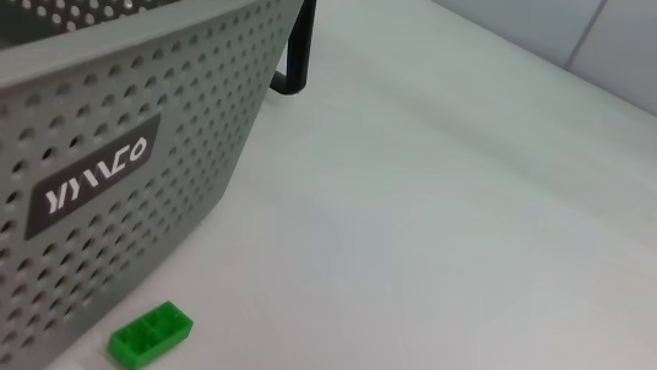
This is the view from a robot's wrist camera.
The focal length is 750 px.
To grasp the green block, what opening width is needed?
1.8 cm.
